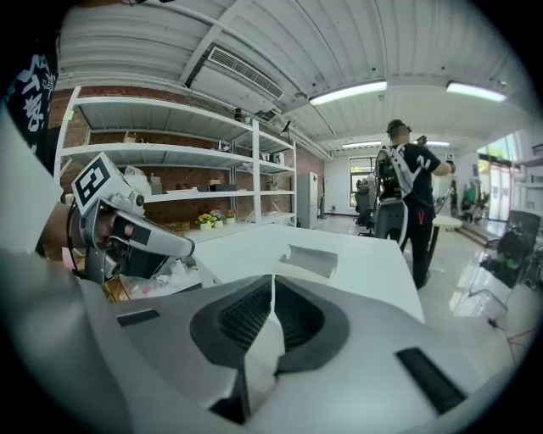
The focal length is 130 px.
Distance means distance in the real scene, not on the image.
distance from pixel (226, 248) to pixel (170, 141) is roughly 1.75 m
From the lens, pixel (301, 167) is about 3.89 m away.
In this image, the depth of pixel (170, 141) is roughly 1.27 m.
